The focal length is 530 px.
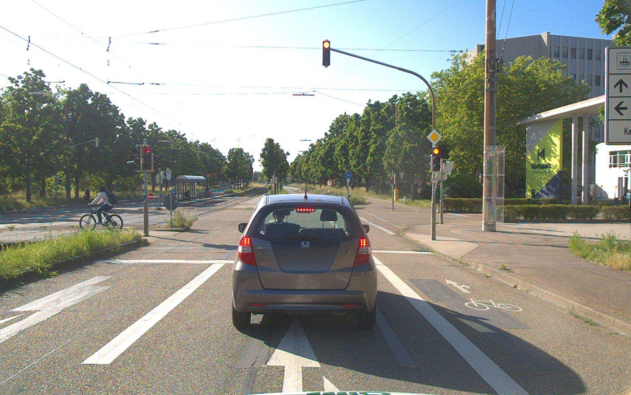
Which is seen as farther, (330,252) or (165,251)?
(165,251)

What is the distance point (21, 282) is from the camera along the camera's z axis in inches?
351

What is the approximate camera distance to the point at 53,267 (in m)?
10.1

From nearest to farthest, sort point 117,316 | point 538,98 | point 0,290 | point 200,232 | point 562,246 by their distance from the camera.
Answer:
point 117,316 → point 0,290 → point 562,246 → point 200,232 → point 538,98

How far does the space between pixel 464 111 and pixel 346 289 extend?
171 feet

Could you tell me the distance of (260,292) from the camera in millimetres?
5698

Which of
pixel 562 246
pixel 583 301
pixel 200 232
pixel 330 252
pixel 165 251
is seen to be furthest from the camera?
pixel 200 232

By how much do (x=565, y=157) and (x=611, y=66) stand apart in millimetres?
45887

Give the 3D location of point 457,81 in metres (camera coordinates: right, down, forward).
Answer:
(14.33, -11.28, 55.66)

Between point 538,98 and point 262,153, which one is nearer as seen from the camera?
point 538,98

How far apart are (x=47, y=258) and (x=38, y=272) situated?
899 mm

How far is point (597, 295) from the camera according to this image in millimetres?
7923

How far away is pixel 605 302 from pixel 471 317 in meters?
2.12

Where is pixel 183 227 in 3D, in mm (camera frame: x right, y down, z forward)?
(-5668, 1324, 21967)

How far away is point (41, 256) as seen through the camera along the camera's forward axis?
1032 centimetres

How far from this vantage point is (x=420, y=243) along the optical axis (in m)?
18.1

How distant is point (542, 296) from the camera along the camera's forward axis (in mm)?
8517

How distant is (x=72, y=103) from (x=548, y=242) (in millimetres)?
64590

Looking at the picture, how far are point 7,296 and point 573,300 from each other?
27.5 feet

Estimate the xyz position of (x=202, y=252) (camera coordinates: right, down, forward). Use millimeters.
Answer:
(-3121, 1469, 14007)

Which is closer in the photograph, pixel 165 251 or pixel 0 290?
pixel 0 290

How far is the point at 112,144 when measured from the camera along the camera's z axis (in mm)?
75570

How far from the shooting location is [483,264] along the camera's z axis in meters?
11.6
